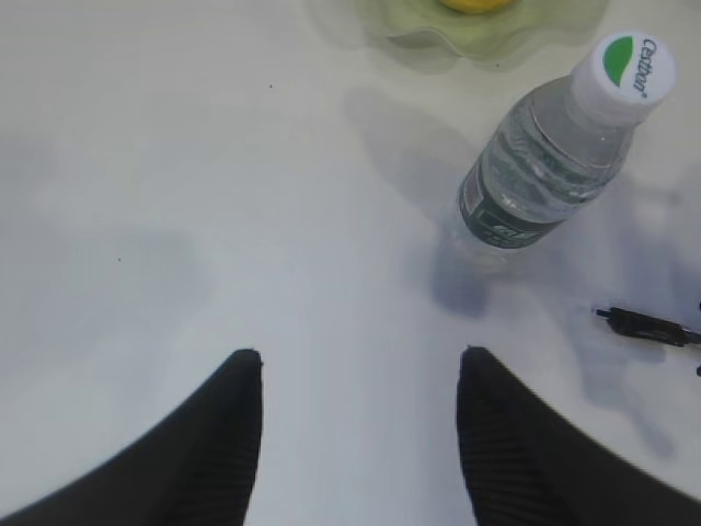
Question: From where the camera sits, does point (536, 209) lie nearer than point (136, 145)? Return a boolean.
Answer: true

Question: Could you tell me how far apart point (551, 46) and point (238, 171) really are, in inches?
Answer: about 9.7in

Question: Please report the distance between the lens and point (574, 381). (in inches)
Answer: about 13.1in

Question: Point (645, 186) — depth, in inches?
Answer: about 14.7in

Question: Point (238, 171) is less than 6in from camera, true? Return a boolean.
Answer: false

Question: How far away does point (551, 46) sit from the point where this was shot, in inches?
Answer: about 15.7in

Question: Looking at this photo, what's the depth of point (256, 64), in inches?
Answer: about 15.0in

